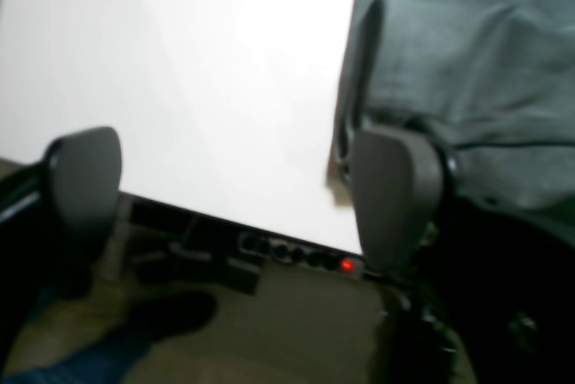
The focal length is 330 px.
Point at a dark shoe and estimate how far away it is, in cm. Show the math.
Location: (172, 316)
Opposite edges: (168, 296), (178, 334)
Apparent span = √((178 − 168)² + (334 − 296)²) = 39 px
Real span ≈ 11.0 cm
Distance from the camera = focal length × real span ÷ apparent span = 330 × 11.0 ÷ 39 = 93.1 cm
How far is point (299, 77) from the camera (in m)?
0.17
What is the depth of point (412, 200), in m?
0.07
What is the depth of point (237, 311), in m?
0.93
